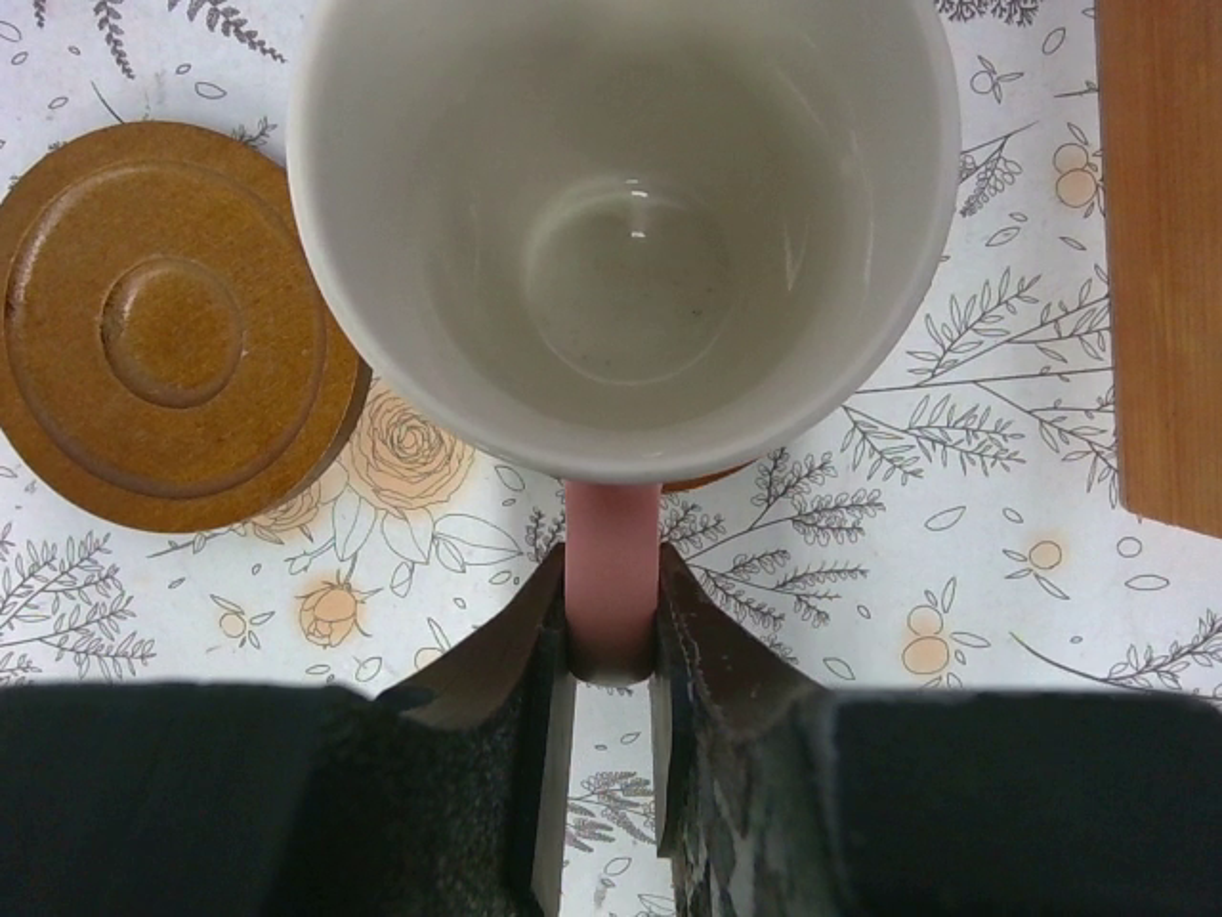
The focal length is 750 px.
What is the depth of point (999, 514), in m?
0.203
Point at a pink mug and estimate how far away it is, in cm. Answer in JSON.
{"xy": [625, 234], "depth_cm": 15.8}
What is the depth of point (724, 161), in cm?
13.6
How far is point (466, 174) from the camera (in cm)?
12.4
